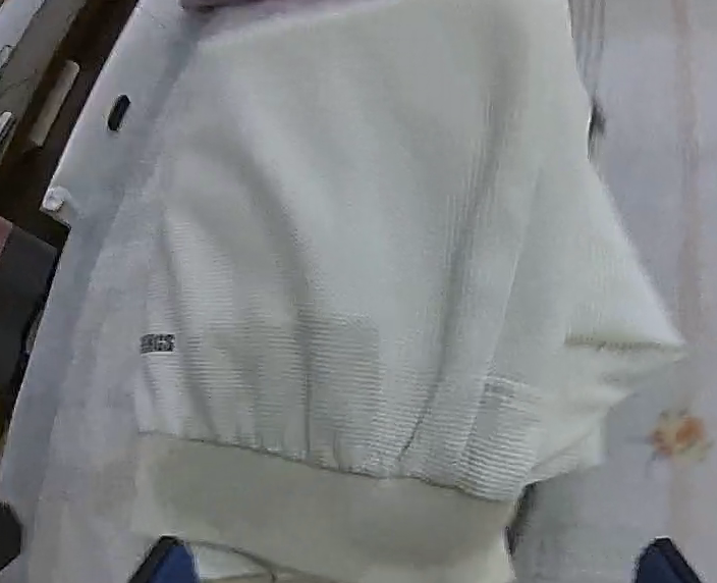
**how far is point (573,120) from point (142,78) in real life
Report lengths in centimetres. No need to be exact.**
61

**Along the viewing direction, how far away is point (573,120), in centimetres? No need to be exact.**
28

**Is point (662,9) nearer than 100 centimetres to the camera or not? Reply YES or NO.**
YES

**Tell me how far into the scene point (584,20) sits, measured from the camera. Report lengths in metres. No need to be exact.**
0.47

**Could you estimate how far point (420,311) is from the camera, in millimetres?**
285

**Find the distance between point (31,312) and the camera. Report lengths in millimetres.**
1243

